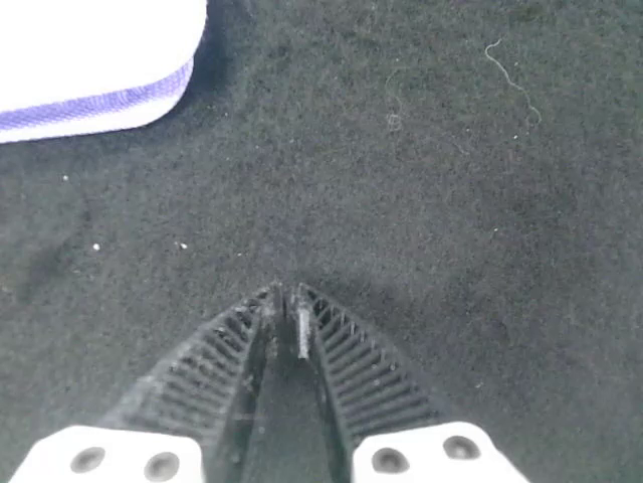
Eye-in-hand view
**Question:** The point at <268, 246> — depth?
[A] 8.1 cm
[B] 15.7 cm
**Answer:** B

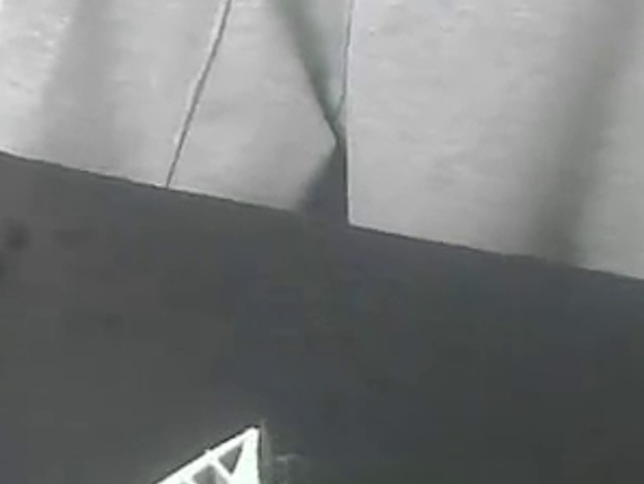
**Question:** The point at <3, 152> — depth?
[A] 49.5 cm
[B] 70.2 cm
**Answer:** B

